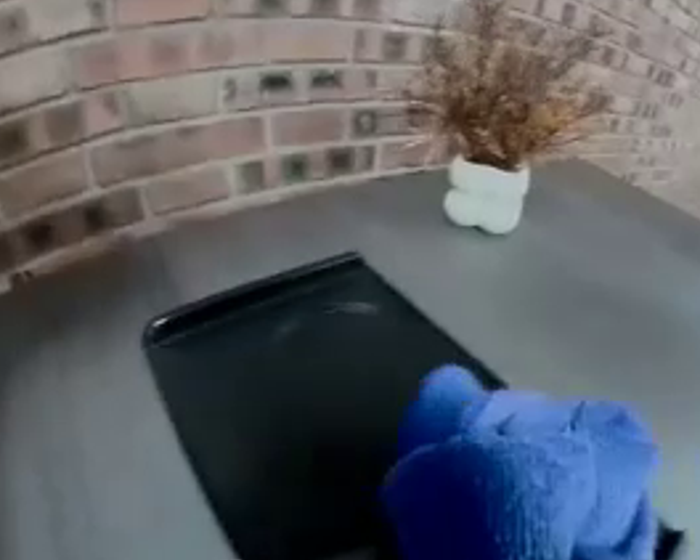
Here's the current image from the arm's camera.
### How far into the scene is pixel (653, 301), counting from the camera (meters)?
0.365

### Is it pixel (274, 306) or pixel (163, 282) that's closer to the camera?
pixel (274, 306)

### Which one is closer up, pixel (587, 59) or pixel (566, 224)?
pixel (566, 224)

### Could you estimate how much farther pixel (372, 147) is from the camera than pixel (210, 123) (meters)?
0.137

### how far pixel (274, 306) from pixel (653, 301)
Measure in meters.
0.402

